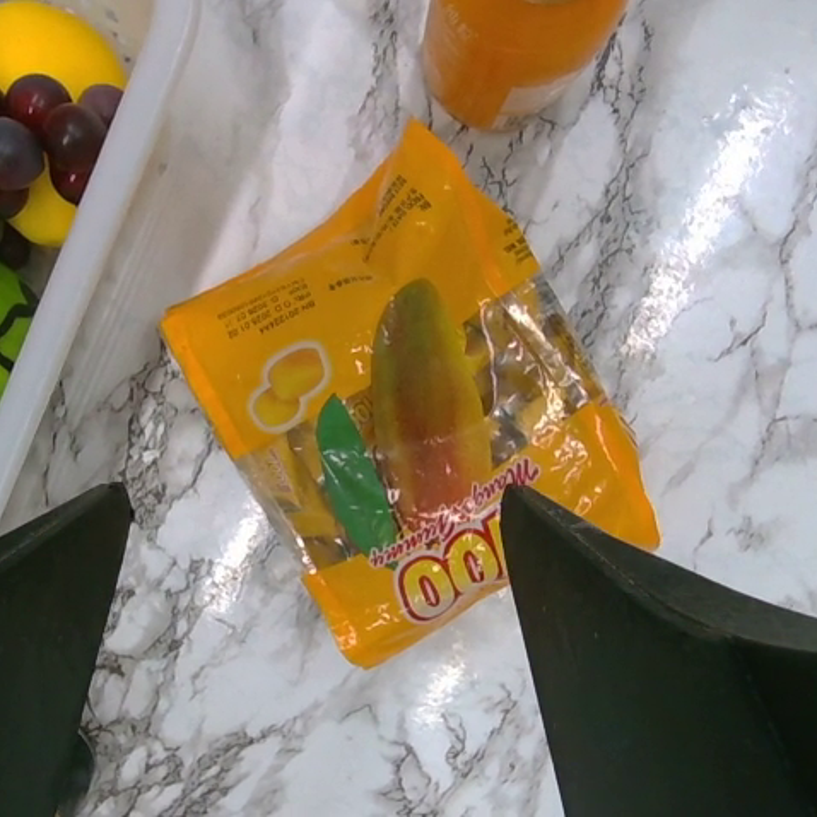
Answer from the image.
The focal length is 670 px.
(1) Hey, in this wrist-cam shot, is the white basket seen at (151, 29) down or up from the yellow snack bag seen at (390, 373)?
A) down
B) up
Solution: B) up
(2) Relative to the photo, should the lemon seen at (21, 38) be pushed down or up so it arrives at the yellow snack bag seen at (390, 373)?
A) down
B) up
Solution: A) down
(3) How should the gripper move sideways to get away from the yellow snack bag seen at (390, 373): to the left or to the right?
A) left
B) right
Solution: A) left
